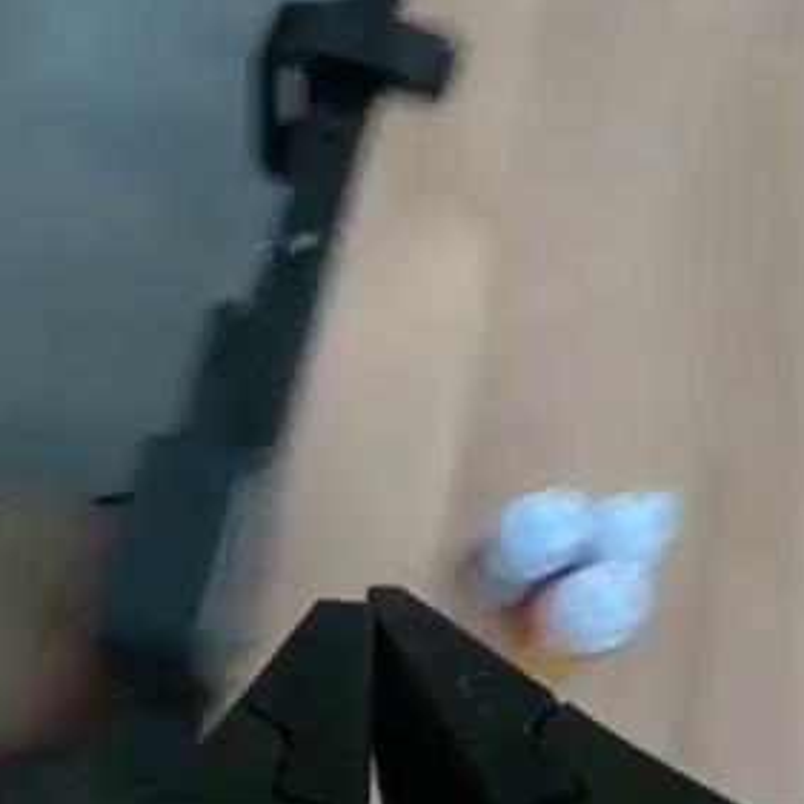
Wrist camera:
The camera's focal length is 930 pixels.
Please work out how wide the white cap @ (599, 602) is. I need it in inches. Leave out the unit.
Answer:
0.9
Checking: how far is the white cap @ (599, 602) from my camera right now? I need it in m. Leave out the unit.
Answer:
0.192
